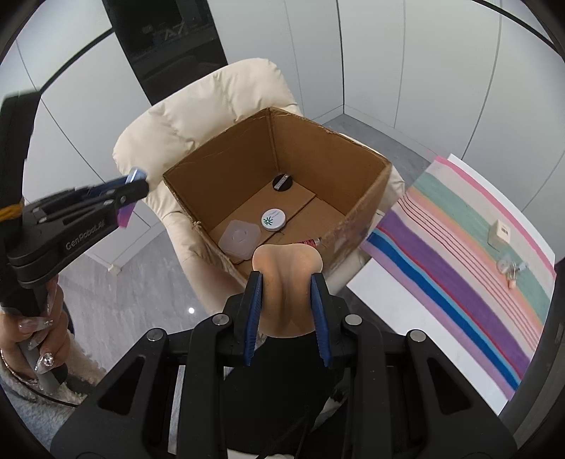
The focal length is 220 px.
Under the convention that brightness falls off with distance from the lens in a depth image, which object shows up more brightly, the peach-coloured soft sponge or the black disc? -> the peach-coloured soft sponge
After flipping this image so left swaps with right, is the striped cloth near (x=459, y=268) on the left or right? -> left
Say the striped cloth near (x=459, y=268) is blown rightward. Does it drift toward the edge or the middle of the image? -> the edge
